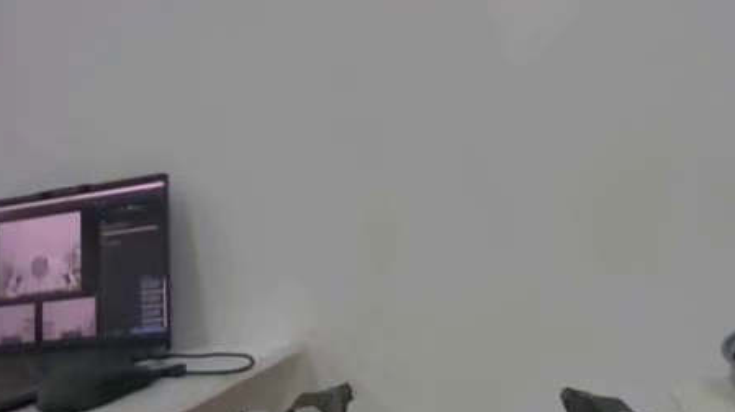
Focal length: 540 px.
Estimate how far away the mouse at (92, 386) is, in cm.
51.8
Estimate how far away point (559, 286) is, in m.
0.69
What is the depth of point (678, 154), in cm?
65.5
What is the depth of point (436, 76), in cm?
71.7
